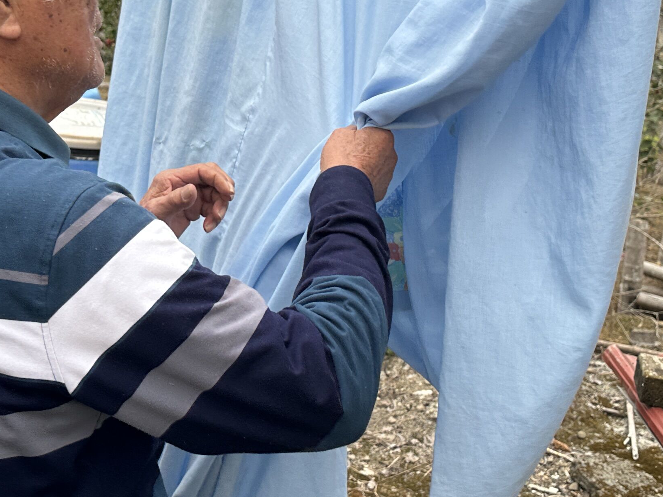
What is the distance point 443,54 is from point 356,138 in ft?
0.54

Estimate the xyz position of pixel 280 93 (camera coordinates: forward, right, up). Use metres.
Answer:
(1.67, -0.08, 0.25)

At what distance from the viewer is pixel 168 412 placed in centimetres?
114

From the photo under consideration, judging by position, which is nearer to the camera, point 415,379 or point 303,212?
point 303,212

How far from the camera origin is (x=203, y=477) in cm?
172

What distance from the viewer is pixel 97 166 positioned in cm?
206

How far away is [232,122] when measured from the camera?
178cm

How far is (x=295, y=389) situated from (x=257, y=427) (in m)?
0.06

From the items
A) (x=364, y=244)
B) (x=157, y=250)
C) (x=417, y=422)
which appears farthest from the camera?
(x=417, y=422)

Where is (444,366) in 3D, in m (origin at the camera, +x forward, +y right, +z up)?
(1.50, 0.16, -0.16)

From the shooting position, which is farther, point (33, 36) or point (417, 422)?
point (417, 422)

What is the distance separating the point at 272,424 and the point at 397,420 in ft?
11.3

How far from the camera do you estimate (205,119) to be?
187 cm

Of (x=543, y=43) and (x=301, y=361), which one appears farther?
(x=543, y=43)

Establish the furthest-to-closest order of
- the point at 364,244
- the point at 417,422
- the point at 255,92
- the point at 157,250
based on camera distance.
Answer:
1. the point at 417,422
2. the point at 255,92
3. the point at 364,244
4. the point at 157,250

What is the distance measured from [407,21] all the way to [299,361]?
545 millimetres

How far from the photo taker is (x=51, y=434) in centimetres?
118

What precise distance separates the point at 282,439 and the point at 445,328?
43cm

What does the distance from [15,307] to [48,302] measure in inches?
1.5

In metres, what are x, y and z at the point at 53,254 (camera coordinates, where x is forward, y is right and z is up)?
(1.09, -0.29, -0.01)

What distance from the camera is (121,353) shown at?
1.10 meters

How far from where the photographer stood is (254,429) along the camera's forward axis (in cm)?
115

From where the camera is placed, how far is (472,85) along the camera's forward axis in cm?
141
